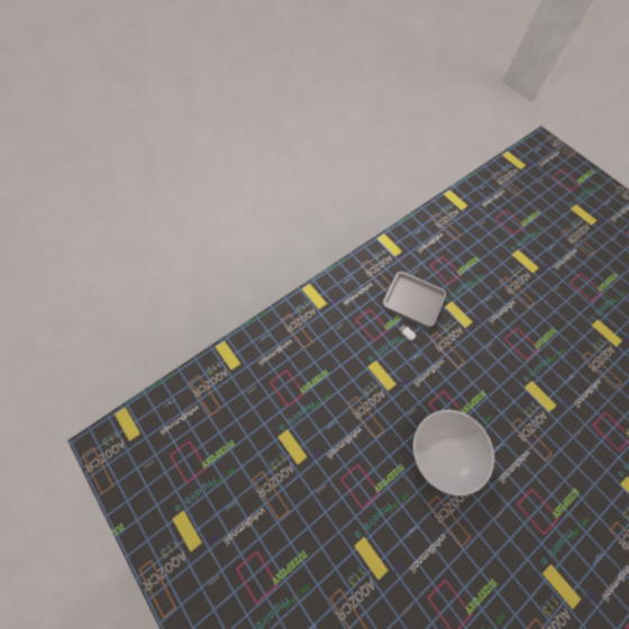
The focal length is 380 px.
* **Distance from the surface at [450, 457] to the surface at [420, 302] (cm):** 31.6
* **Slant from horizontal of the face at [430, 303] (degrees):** 1
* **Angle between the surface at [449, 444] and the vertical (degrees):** 90
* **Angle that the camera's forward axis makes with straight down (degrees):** 24
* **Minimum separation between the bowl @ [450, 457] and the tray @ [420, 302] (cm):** 17.9
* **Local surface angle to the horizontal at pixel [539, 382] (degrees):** 0
